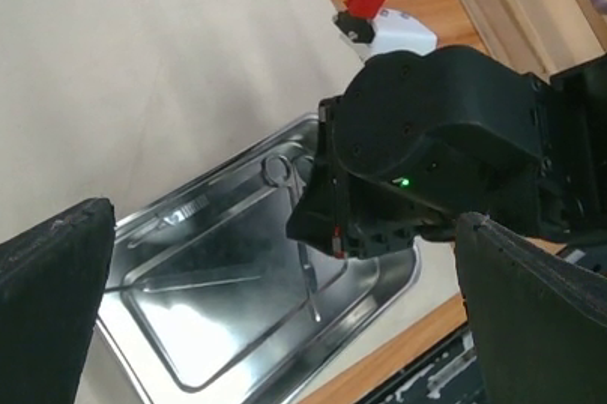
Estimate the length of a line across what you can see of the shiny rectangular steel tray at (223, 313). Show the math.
True size: about 16.6 cm
Opposite edges: (177, 191), (312, 376)
Size in pixels = sqrt((312 - 177)^2 + (376 - 191)^2) = 229 px
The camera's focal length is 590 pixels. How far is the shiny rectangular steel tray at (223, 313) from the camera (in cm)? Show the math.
Depth = focal length * true size / size in pixels = 590 * 16.6 / 229 = 42.8 cm
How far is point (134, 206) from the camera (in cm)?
42.1
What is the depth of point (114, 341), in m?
0.382
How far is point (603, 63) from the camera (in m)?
0.248
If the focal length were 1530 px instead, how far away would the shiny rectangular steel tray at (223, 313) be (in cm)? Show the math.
Depth = focal length * true size / size in pixels = 1530 * 16.6 / 229 = 110.9 cm
